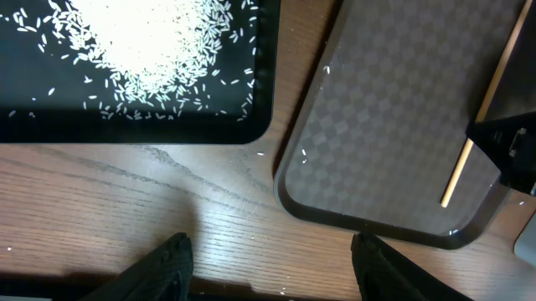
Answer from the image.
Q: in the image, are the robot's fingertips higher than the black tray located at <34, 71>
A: No
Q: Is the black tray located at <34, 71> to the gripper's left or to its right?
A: Left
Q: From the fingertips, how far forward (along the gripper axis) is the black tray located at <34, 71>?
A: 13.9 centimetres
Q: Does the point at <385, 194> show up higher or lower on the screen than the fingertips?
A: Higher
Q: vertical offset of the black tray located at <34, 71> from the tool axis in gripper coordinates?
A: 3.6 centimetres up
